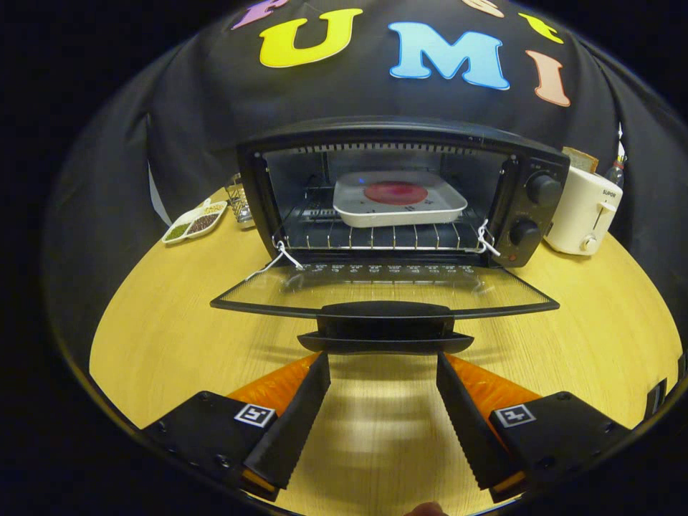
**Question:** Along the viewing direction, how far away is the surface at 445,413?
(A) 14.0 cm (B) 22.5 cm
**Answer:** A

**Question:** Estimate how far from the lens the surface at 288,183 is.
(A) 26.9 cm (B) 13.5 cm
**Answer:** A

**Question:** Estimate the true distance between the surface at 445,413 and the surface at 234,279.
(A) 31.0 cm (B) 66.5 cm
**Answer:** A

